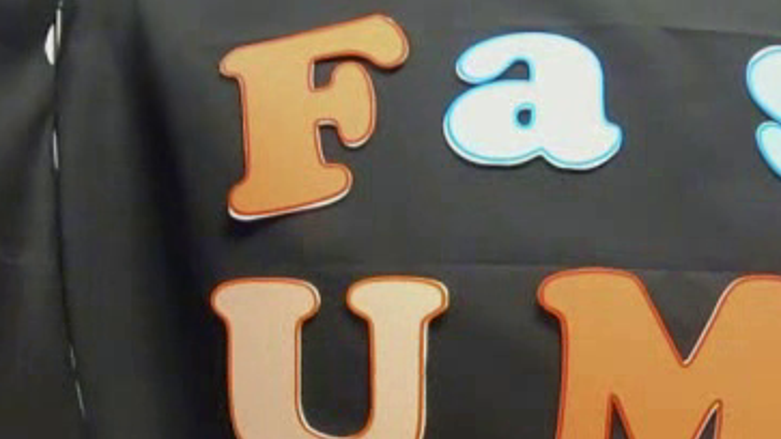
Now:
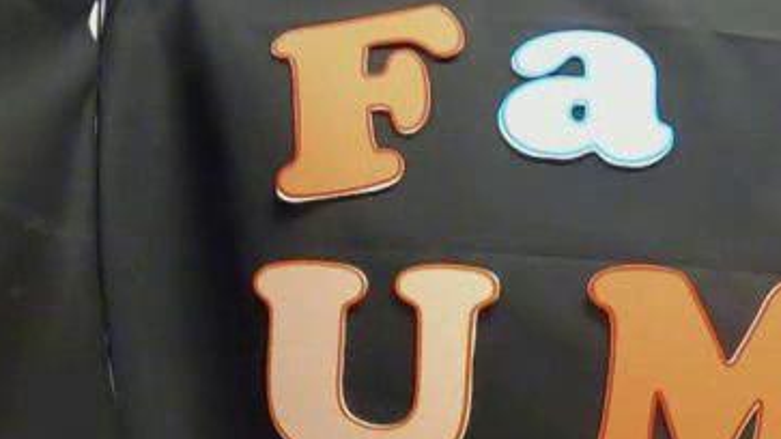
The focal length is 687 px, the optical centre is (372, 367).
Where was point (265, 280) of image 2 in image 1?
[222, 299]
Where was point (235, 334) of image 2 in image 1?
[197, 352]
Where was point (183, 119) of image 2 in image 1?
[139, 140]
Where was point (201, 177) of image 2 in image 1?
[158, 198]
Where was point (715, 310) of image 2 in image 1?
[668, 311]
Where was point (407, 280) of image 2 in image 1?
[358, 293]
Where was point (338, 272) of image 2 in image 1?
[292, 288]
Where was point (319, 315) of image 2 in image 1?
[275, 331]
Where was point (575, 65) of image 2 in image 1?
[520, 68]
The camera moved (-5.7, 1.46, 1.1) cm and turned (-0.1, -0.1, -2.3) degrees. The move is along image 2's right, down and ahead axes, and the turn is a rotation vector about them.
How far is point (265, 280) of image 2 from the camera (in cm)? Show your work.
Same point in image 1: (222, 299)
Lens distortion: too large to triangulate
Estimated depth ≈ 93.2 cm
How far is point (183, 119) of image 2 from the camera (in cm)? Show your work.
Same point in image 1: (139, 140)
Lens distortion: too large to triangulate
Estimated depth ≈ 98.0 cm
